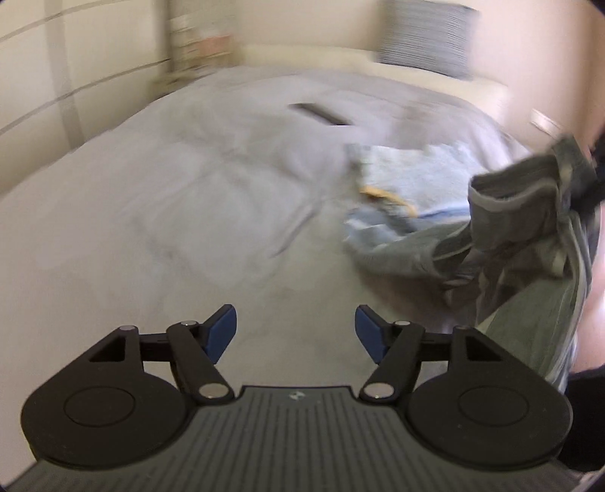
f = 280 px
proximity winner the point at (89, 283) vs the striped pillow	The point at (89, 283).
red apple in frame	No.
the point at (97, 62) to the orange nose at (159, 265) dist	Orange nose not visible.
